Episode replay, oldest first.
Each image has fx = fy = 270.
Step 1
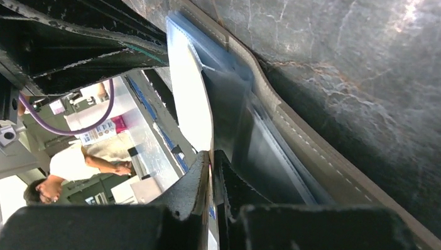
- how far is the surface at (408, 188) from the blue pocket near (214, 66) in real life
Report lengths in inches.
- approximately 3.2 in
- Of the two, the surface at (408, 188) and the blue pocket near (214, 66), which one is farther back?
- the blue pocket near (214, 66)
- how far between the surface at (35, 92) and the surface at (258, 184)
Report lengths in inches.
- approximately 4.9 in
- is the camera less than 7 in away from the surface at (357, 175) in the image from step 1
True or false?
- true
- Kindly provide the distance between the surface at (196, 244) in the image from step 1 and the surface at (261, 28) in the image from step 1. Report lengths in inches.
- approximately 3.0 in
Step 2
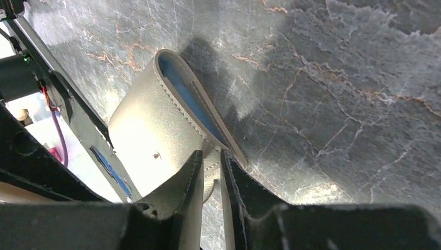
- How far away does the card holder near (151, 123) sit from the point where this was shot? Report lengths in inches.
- approximately 6.6 in
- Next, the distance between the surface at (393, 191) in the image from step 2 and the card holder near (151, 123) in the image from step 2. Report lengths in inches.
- approximately 5.0 in
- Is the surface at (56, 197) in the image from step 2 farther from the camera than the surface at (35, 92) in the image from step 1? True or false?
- false
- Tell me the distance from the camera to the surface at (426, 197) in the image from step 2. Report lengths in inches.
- approximately 3.6 in
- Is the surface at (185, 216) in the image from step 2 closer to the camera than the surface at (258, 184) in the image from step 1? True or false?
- true
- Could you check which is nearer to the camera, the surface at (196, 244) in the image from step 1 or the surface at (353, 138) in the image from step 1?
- the surface at (196, 244) in the image from step 1
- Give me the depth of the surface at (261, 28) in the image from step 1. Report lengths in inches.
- approximately 3.8 in
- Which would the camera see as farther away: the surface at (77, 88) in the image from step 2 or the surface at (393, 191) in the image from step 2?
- the surface at (77, 88) in the image from step 2
